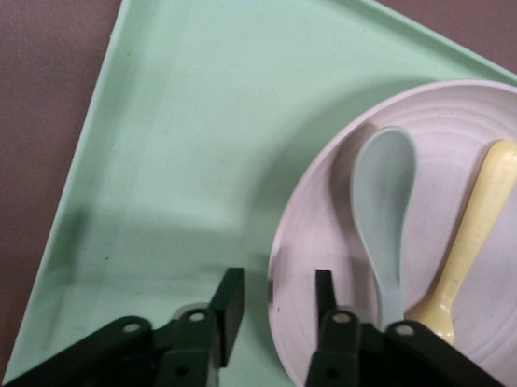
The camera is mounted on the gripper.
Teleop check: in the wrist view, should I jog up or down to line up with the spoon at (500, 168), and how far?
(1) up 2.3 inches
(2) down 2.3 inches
1
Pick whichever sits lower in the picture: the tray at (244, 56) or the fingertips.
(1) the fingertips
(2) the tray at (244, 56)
1
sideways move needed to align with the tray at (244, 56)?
Left 0.6 inches.
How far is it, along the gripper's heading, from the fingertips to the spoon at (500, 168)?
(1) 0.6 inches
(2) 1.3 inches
2
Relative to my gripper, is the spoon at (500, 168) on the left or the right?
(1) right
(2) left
1
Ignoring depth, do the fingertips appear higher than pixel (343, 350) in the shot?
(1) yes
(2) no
1
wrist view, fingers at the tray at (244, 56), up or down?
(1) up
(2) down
1
